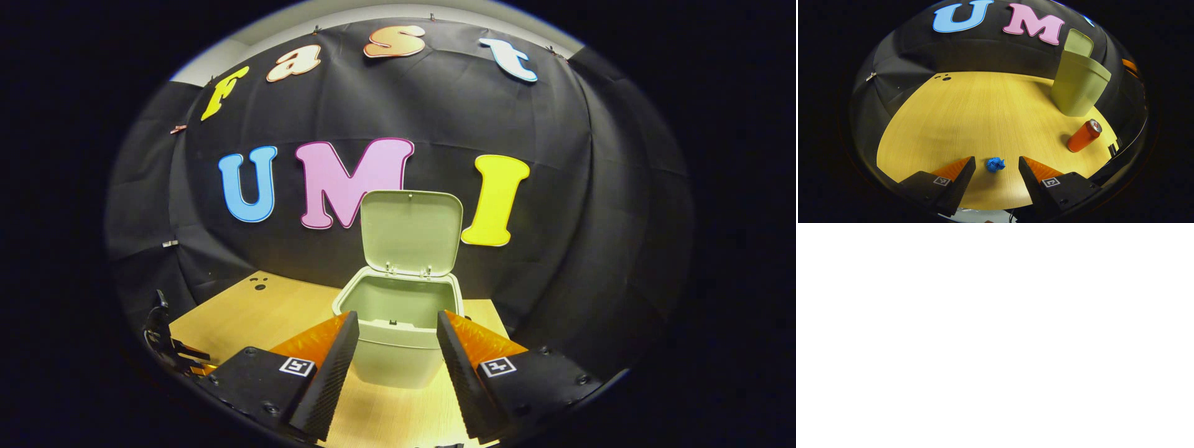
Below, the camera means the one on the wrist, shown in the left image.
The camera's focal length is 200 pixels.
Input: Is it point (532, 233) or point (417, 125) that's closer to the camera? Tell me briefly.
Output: Point (417, 125) is the nearer one.
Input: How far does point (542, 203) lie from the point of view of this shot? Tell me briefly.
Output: Somewhere near 18.7 inches.
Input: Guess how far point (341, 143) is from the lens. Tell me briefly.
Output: Around 19.1 inches.
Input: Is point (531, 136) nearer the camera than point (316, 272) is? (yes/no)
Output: Yes
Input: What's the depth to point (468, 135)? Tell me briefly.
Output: It's about 17.3 inches away.
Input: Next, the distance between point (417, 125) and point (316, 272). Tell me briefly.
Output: I'd say 25.6 inches.
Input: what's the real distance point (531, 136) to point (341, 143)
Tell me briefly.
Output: Estimated: 20.8 inches.
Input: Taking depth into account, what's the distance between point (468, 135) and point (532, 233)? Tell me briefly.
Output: Approximately 14.7 inches.
